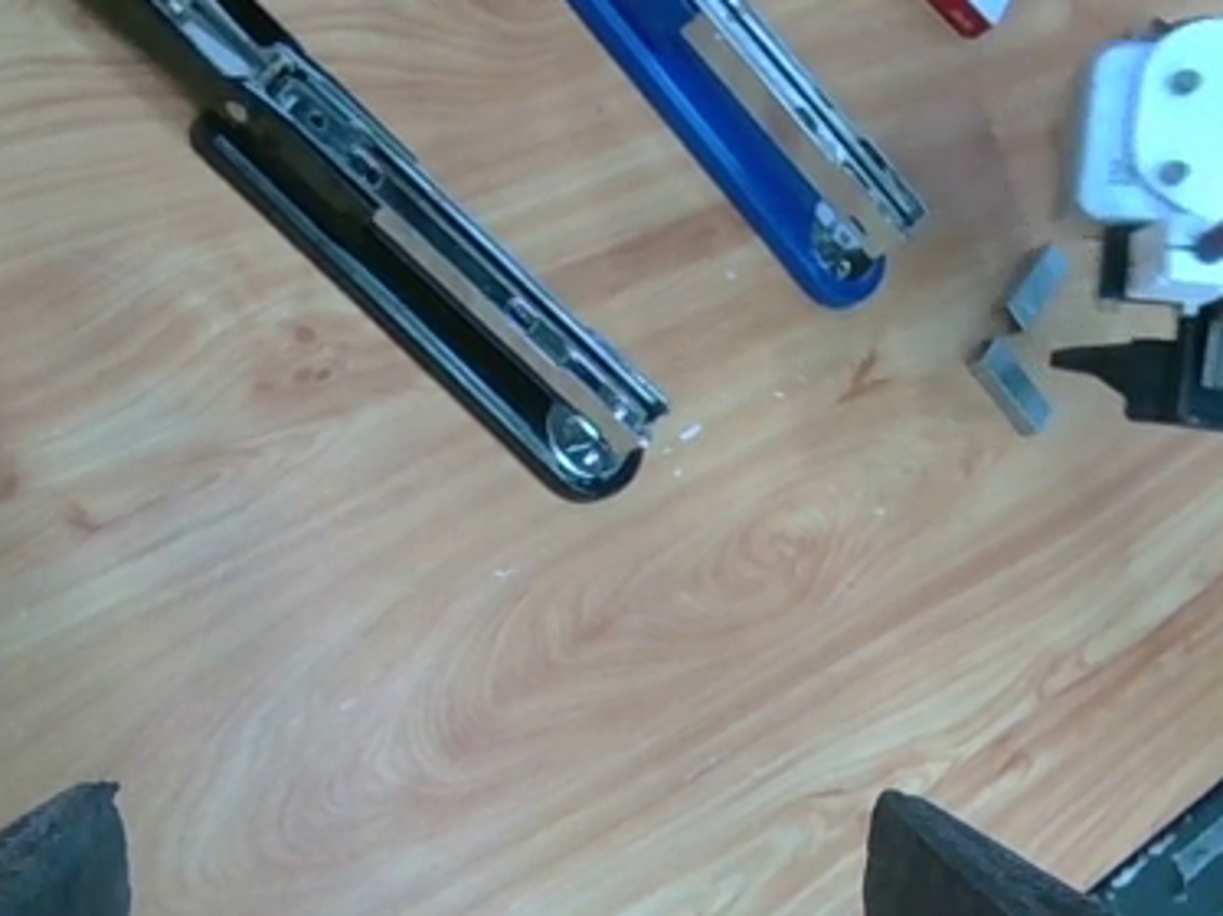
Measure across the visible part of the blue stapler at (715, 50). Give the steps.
Actual size ≈ 3.9 cm
Opposite edges: (650, 103), (757, 16)
Size in the image = √((757 − 650)² + (103 − 16)²) = 138 px
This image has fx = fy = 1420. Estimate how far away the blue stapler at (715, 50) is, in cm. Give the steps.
Depth = focal length × actual size ÷ size in the image = 1420 × 3.9 ÷ 138 = 40.1 cm
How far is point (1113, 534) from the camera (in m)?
0.53
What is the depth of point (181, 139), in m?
0.36
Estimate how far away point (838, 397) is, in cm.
46.4
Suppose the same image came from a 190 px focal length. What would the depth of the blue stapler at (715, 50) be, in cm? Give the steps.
Depth = focal length × actual size ÷ size in the image = 190 × 3.9 ÷ 138 = 5.4 cm
